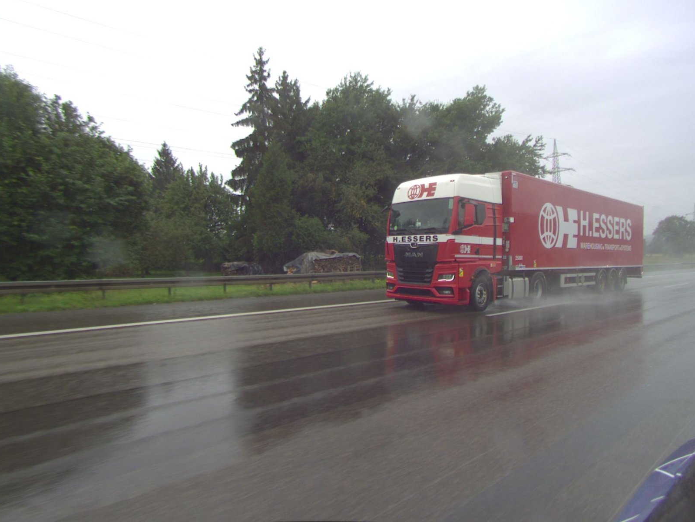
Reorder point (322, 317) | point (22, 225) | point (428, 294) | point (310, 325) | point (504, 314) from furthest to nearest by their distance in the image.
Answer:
1. point (22, 225)
2. point (428, 294)
3. point (504, 314)
4. point (322, 317)
5. point (310, 325)

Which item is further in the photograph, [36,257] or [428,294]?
[36,257]

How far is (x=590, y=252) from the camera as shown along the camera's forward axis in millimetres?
17317

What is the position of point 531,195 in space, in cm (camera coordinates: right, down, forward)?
(578, -199, 1394)

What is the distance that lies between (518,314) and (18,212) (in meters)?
16.4

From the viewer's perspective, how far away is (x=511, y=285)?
13.2m

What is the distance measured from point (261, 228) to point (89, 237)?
1543 cm

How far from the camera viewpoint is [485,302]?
12.3 metres

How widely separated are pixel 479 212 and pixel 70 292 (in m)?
12.0

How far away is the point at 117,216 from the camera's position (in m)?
18.5

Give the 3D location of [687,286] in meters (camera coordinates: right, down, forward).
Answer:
(15.72, 1.10, 20.95)

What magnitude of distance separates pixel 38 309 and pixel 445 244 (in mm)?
10861

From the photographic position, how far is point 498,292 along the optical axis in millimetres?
12712

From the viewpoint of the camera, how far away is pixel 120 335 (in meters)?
7.81

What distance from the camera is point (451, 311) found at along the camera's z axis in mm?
12032

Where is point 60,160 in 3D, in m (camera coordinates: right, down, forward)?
(-11.07, -3.73, 16.00)

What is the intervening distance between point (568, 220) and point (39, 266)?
19.2 metres

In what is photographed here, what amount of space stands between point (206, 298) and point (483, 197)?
9.16m

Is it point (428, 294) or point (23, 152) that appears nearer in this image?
point (428, 294)

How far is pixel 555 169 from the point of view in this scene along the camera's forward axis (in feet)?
136

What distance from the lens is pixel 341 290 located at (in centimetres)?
1828

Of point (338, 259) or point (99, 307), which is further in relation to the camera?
point (338, 259)

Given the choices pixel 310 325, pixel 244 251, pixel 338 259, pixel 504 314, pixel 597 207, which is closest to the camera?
pixel 310 325
